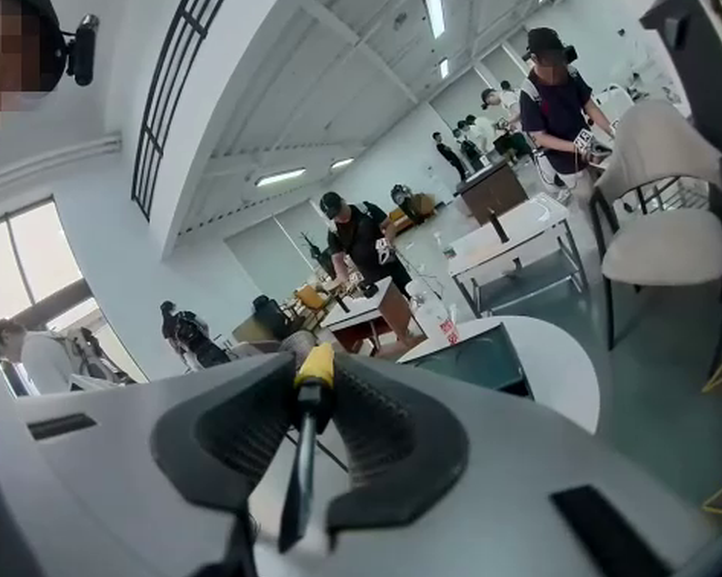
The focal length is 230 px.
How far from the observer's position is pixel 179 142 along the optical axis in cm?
145.6

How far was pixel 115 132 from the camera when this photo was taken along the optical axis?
5.898 ft

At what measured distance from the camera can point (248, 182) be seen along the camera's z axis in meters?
3.248

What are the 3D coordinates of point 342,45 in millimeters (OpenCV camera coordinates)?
(-71, -2502, 1575)

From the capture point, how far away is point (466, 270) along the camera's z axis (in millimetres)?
1278

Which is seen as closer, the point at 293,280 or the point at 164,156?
the point at 164,156

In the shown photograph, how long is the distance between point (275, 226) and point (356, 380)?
5212 mm

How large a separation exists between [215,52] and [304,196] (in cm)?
412.3

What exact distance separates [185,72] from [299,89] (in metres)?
1.281

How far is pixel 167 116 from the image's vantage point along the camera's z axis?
4.887 ft

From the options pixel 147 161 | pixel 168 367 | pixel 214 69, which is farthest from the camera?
pixel 168 367

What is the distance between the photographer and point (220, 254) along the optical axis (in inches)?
144.90

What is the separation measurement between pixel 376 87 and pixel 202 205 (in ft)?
11.389

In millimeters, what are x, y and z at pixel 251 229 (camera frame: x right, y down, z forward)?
(-2287, -1184, 4307)

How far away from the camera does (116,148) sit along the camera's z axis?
2.041 metres

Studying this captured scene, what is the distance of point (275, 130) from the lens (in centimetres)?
243.0

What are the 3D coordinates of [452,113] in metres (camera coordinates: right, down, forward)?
(2.282, -3.830, 4.243)

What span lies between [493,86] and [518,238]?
5337 millimetres

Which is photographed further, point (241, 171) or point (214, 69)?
point (241, 171)

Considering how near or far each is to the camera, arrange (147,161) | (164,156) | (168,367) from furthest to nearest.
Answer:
1. (168,367)
2. (147,161)
3. (164,156)

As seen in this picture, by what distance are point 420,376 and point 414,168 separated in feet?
18.876

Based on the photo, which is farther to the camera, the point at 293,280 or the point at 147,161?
the point at 293,280

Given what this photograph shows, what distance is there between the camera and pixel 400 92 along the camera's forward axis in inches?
138.05
